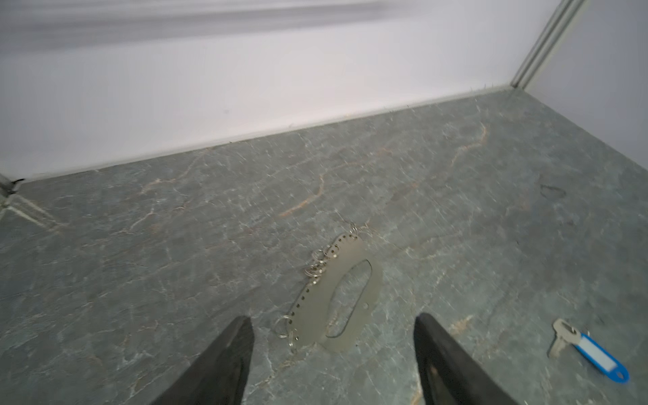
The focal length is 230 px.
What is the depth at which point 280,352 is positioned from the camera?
254 mm

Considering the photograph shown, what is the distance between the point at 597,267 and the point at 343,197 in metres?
0.373

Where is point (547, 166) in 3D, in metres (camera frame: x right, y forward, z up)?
(0.426, 0.440, 0.060)

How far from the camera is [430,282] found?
0.303m

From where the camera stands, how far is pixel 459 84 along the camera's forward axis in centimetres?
59.5

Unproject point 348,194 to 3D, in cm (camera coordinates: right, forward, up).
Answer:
(3.5, 38.8, 0.9)

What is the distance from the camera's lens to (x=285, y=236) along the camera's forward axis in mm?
339

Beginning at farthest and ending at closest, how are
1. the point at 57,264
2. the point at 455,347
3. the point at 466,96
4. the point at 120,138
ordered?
the point at 466,96 > the point at 120,138 > the point at 57,264 > the point at 455,347

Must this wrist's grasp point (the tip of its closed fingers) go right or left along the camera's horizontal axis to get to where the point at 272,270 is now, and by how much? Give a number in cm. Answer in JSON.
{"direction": "left", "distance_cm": 7.4}

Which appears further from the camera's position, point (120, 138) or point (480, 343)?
point (120, 138)

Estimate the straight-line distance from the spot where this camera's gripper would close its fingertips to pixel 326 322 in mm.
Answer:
198

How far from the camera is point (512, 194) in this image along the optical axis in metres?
0.397

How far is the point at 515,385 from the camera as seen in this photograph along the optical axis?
0.791 ft

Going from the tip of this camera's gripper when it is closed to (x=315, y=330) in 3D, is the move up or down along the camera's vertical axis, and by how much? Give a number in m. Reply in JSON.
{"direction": "down", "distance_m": 0.092}

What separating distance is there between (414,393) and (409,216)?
0.691 ft

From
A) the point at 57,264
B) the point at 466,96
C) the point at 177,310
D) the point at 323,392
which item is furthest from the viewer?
the point at 466,96

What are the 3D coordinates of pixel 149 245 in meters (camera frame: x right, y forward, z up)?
(-0.254, 0.324, -0.061)

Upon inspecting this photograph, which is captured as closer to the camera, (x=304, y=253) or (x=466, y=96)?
(x=304, y=253)

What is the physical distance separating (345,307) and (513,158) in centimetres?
43.6

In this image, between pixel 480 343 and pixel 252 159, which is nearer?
pixel 480 343

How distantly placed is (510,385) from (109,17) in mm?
648

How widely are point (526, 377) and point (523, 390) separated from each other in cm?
1.4

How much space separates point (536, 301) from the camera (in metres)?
0.292

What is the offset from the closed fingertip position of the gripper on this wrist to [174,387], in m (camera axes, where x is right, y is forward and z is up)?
(-0.040, -0.033, 0.004)

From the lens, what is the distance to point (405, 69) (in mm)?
515

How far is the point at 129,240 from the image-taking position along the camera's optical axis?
0.328 meters

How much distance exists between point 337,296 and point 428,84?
1.722 ft
